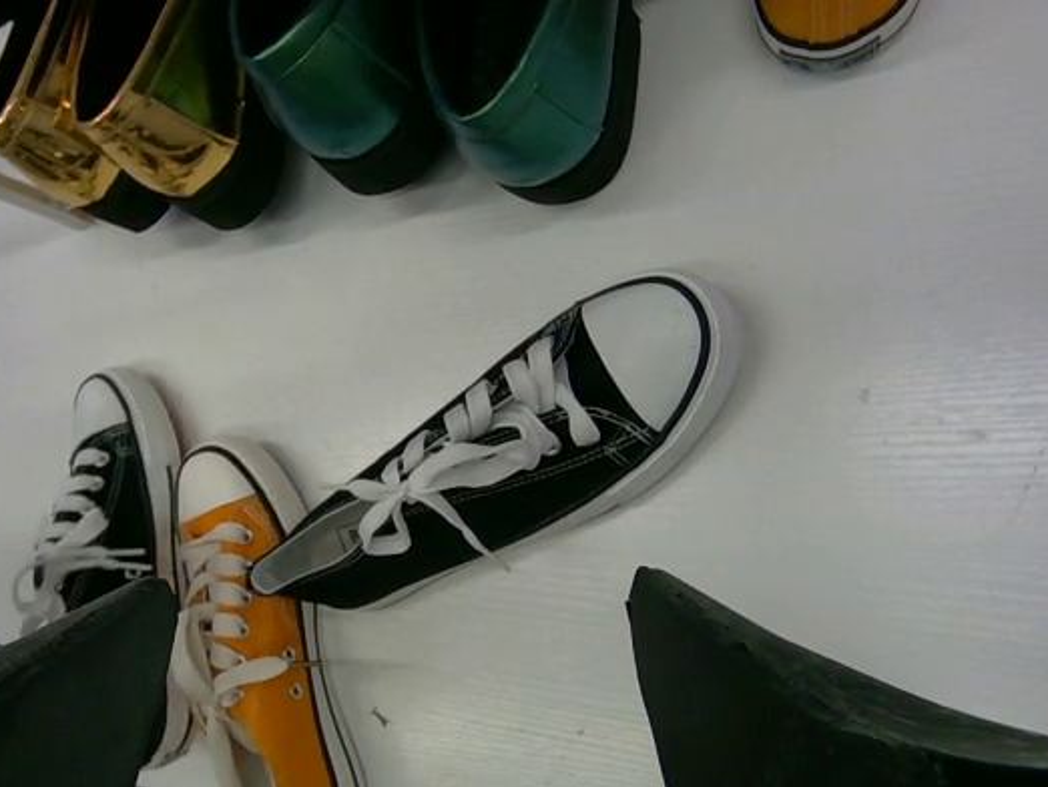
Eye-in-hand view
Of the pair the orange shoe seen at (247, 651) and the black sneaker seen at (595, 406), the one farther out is the orange shoe.
